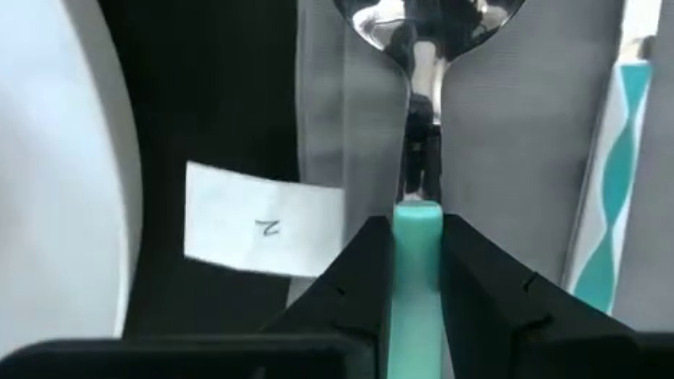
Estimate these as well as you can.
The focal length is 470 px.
Question: Find the depth of the grey folded napkin located at <526, 121>.
A. 18 cm B. 29 cm C. 10 cm
Answer: C

Question: how far is it the spoon located at <416, 64> to the spot at pixel <526, 166>
A. 2 cm B. 1 cm C. 4 cm
Answer: C

Question: closest to cam between the spoon located at <416, 64> and the small white label located at <259, 225>?
A. the spoon B. the small white label
Answer: A

